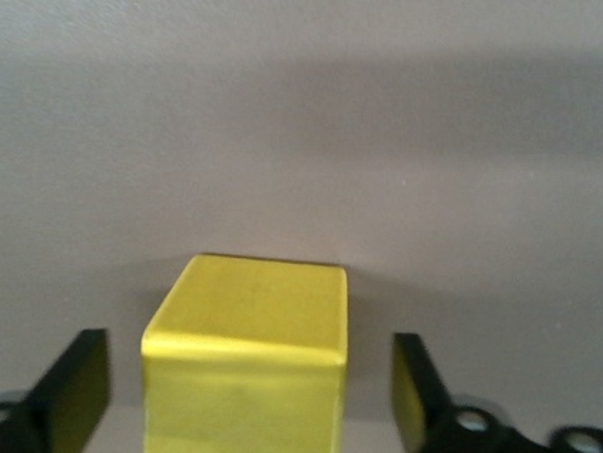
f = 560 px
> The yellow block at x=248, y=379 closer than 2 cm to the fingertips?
no
